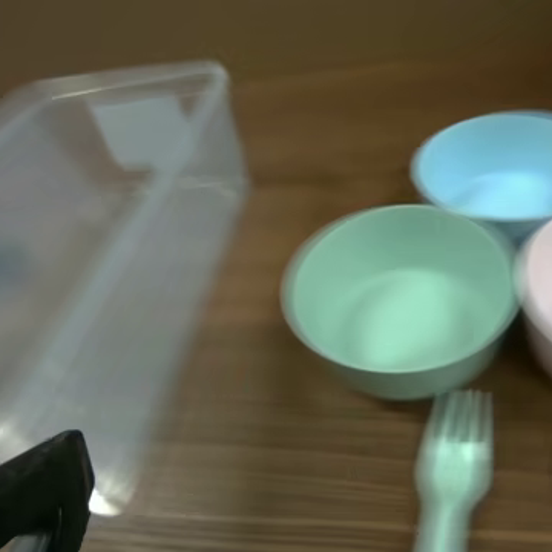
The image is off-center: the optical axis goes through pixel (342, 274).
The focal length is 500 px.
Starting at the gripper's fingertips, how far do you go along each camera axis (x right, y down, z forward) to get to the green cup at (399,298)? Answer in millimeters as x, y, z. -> (36, -20, 217)
